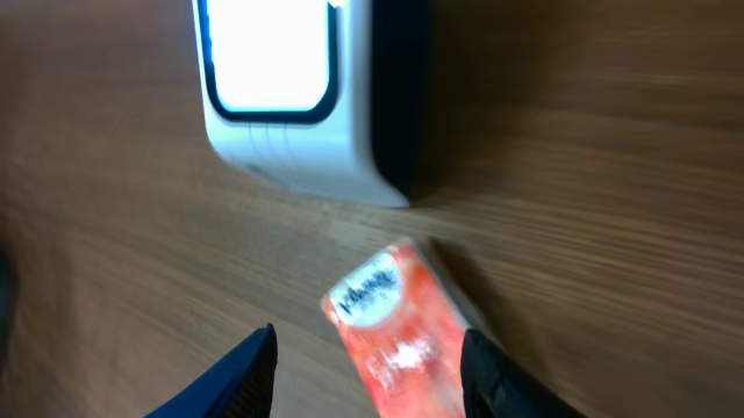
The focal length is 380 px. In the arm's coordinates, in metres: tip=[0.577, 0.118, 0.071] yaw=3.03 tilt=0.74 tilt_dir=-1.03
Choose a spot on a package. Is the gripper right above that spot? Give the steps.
Package: pixel (393, 312)
Going straight down, the gripper lands at: (443, 315)
Error right in the image ≈ -0.020 m
Error up in the image ≈ 0.000 m
Image right, in the arm's axes = (cos(yaw), sin(yaw)) = (cos(3.03), sin(3.03)) = (-0.994, 0.111)
Image up, in the arm's axes = (-sin(yaw), cos(yaw)) = (-0.111, -0.994)
Move = error right · image right + error up · image up = -0.020 · (-0.994, 0.111) + 0.000 · (-0.111, -0.994) = (0.020, -0.002) m
Target = tip + move = (0.577, 0.118) + (0.020, -0.002) = (0.597, 0.116) m
Length of the move = √(0.020² + (-0.002)²) = 0.02010 m
Lined up (within 0.02 m)? 0.02010 ≥ 0.02, so no
